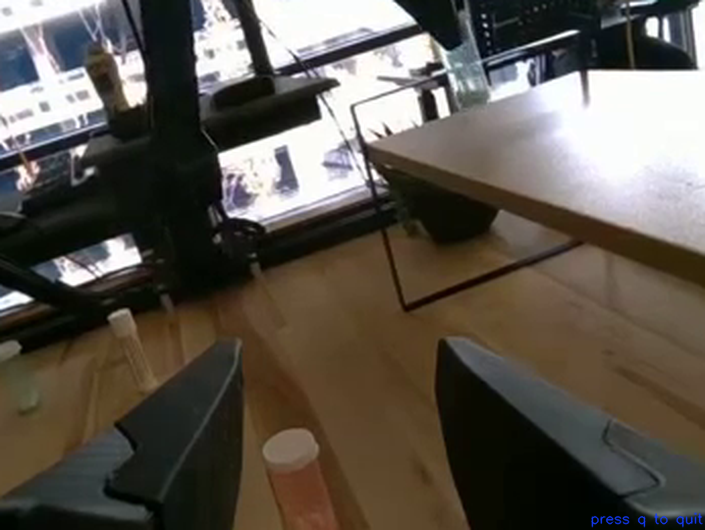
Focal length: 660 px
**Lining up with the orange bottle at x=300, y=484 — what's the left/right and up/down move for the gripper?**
Left 0.5 centimetres, down 16.4 centimetres.

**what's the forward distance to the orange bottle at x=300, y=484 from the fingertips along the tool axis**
Roughly 16.8 centimetres.

